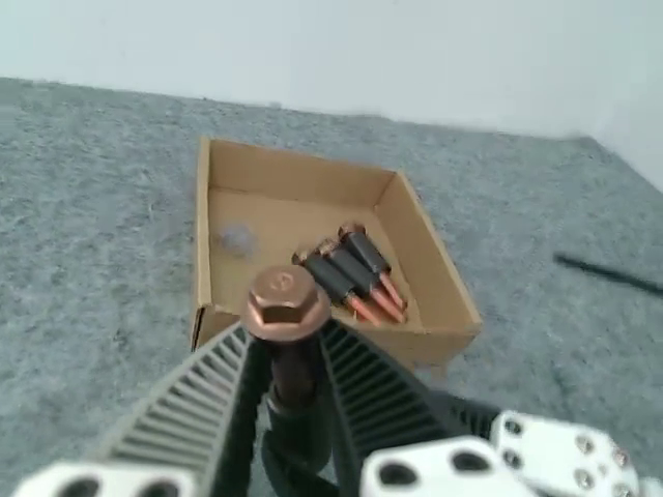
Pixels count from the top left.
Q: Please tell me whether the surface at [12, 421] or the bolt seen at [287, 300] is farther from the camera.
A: The more distant is the surface at [12, 421].
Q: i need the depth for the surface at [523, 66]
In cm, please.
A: Around 61.8 cm.
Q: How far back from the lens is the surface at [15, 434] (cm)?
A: Maybe 21.8 cm.
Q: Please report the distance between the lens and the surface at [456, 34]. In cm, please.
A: Somewhere near 55.2 cm.
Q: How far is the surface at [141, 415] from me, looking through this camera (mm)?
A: Maybe 85 mm.
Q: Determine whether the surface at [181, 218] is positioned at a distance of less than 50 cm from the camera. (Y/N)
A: Y
